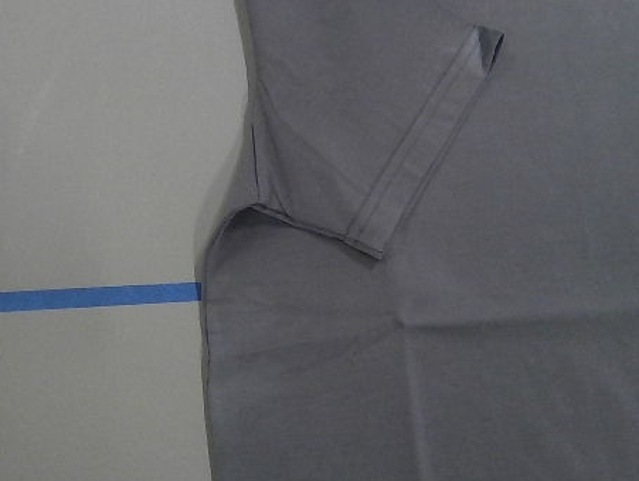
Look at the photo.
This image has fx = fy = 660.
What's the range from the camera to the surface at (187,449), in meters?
About 0.324 m.
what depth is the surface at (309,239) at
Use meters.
About 0.363 m.
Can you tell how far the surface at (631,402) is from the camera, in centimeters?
About 37.8 cm.
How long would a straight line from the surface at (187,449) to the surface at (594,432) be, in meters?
About 0.218 m.
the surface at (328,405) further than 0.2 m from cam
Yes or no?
Yes.
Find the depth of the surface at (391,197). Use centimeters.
About 37.9 cm.
